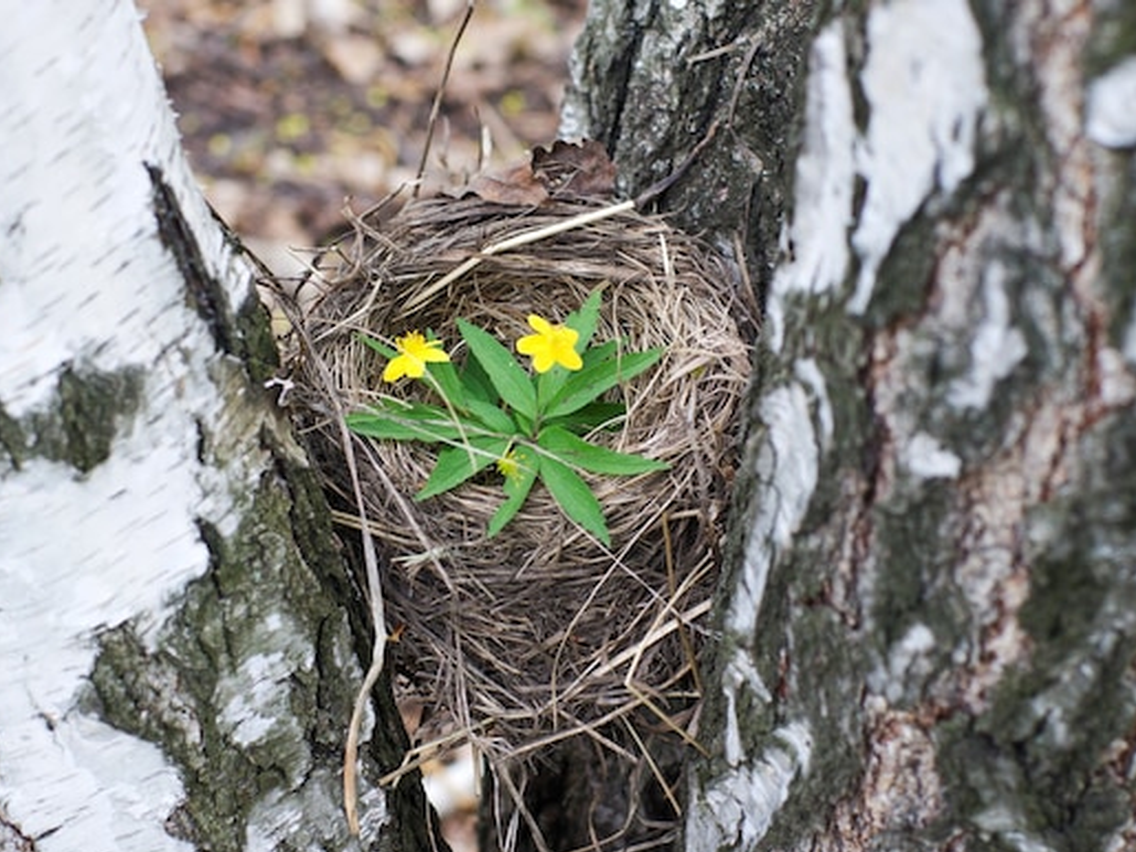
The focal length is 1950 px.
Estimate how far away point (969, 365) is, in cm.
42.2
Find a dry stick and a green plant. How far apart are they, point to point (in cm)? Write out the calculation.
Dry stick: at (515, 246), depth ~ 61.4 cm
Green plant: at (515, 411), depth ~ 60.0 cm
Gap across the image ~ 5.2 cm
Depth gap = 61.4 - 60.0 = 1.4 cm
Total distance = sqrt(gap across the image**2 + depth gap**2) = sqrt(5.2**2 + 1.4**2) = 5.4 cm
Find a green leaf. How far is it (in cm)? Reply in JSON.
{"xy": [594, 455], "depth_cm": 56.8}
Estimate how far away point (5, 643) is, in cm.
47.7
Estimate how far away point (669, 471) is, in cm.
57.5
